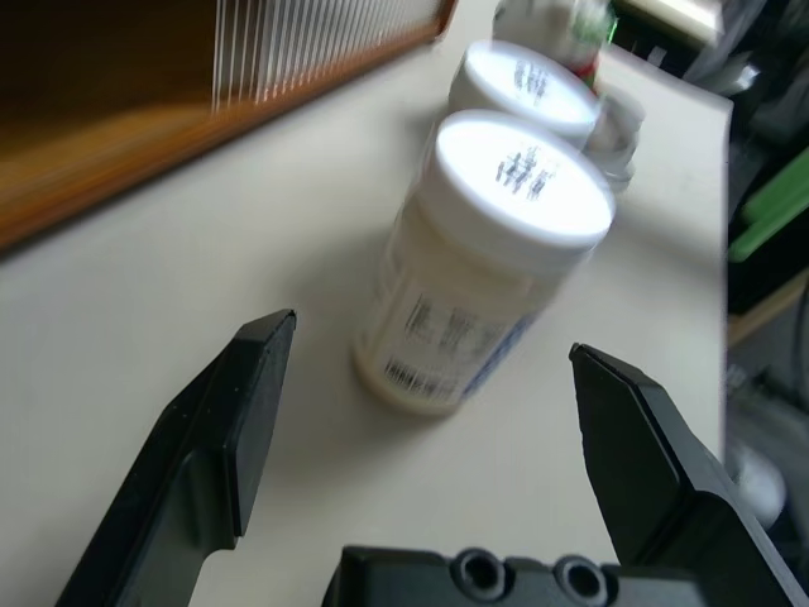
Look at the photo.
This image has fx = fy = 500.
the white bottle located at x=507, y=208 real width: 5.1 cm
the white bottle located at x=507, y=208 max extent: 10.4 cm
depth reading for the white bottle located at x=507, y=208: 13.0 cm
